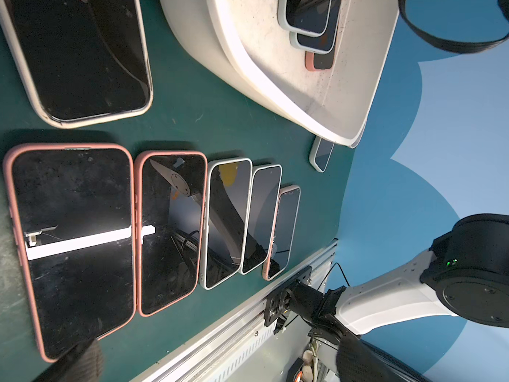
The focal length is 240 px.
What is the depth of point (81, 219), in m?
0.170
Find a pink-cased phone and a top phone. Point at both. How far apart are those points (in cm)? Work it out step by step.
Pink-cased phone: at (31, 146), depth: about 13.9 cm
Top phone: at (70, 18), depth: about 13.6 cm
Offset in the image plane: about 7.0 cm
Depth offset = 13.9 - 13.6 = 0.3 cm
Straight-line distance = sqrt(offset in the image plane^2 + depth offset^2) = sqrt(7.0^2 + 0.3^2) = 7.0 cm
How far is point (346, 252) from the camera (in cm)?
75.7
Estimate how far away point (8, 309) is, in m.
0.158
